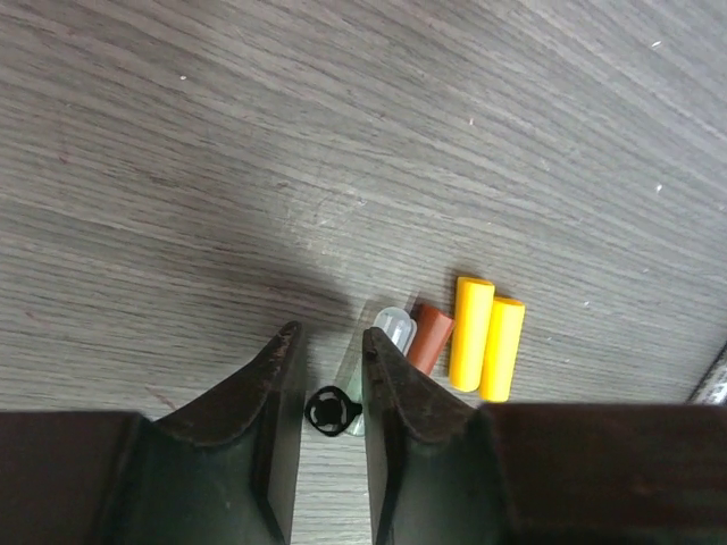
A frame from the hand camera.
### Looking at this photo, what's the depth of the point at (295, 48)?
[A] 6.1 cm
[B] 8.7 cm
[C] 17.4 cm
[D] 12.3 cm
[D] 12.3 cm

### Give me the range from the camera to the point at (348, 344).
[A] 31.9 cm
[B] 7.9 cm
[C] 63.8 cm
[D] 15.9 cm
[D] 15.9 cm

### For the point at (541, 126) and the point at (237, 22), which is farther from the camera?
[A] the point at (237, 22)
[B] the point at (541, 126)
[B] the point at (541, 126)

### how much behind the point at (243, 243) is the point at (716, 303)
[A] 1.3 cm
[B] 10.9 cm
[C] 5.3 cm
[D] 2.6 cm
[B] 10.9 cm

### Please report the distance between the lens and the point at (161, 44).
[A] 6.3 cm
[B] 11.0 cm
[B] 11.0 cm

